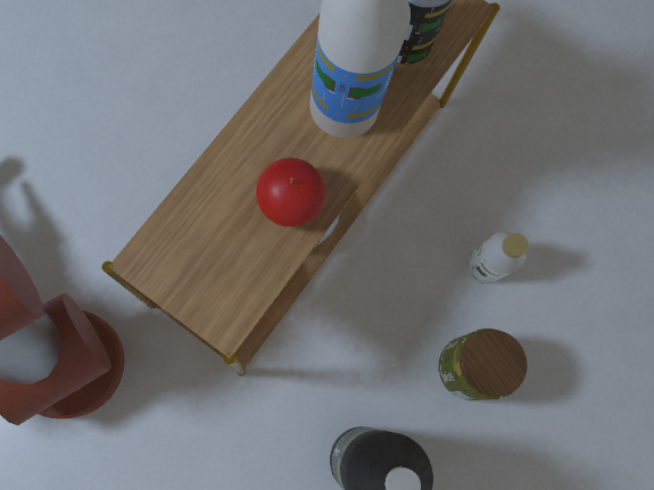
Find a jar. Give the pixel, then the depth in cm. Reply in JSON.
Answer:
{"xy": [482, 365], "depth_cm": 85.4}

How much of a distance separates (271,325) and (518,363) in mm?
328

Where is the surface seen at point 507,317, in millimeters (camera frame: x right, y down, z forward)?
(257, 103, 992)

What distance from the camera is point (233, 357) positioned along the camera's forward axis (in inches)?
27.18

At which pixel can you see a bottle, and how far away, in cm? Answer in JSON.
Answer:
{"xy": [362, 28], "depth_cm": 55.3}

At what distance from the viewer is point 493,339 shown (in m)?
0.862

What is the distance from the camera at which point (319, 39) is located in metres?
0.609

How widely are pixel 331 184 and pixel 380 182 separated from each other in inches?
11.24

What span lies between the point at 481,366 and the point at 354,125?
0.344 meters

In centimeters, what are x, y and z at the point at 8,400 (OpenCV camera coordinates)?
(-35.1, 17.2, 76.0)

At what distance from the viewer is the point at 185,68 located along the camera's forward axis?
104.4cm

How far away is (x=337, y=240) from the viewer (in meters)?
0.989

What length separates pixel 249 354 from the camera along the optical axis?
37.15 inches

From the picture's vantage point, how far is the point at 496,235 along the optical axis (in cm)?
91.4

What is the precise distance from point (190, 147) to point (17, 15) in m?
0.341

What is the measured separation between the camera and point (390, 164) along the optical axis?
102.1 cm
